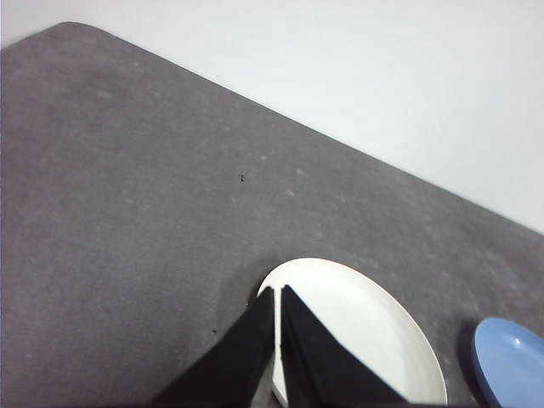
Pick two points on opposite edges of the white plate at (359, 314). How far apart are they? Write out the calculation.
Physical span ≈ 19.1 cm
Opposite edges: (284, 263), (443, 379)
Span in the image = √((443 − 284)² + (379 − 263)²) = 197 px
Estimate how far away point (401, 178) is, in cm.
80.5
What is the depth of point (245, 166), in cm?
55.7
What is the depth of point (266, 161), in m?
0.60
